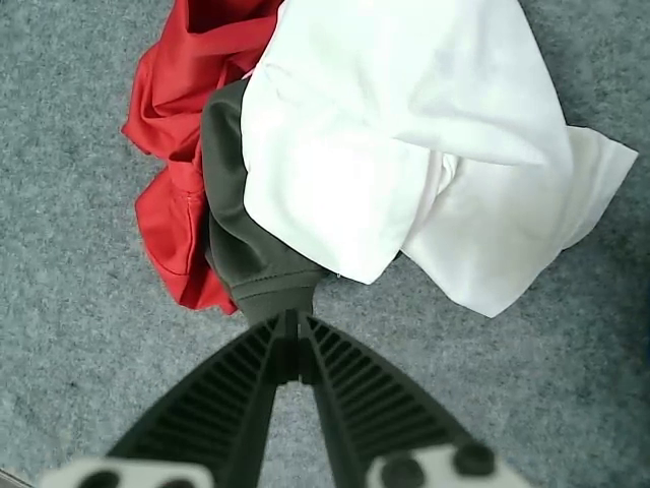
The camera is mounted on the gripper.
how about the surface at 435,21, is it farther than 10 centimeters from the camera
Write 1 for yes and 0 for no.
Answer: 1
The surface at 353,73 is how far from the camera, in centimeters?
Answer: approx. 17.5 centimeters
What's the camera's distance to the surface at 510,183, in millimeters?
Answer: approx. 194 millimeters
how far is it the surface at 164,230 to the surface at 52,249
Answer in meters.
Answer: approx. 0.109 meters
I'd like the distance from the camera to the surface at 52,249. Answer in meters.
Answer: approx. 0.323 meters
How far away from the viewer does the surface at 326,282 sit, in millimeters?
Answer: approx. 286 millimeters
